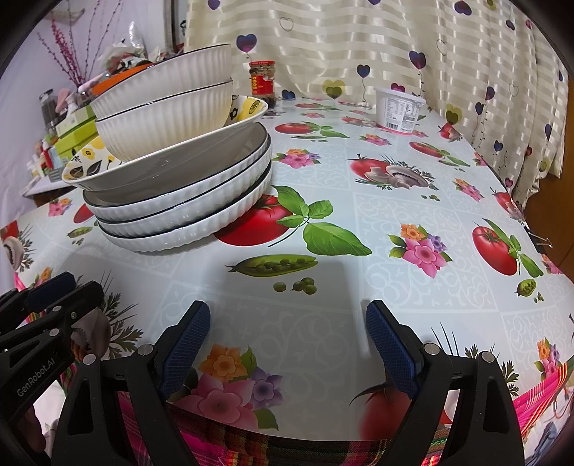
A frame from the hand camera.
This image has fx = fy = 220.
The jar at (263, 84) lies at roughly 17.4 inches from the camera.
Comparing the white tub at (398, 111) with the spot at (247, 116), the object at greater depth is the white tub at (398, 111).
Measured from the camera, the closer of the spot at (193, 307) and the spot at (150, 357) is the spot at (150, 357).
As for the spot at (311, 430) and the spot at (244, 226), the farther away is the spot at (244, 226).
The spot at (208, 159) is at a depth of 4.5 inches.
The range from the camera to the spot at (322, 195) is 7.9 inches.
